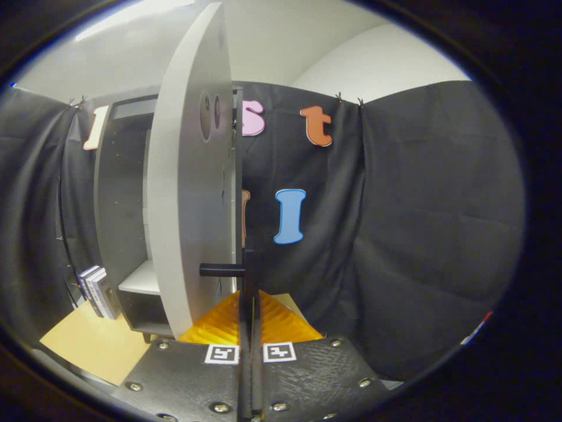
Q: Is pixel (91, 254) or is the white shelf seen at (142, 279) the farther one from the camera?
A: pixel (91, 254)
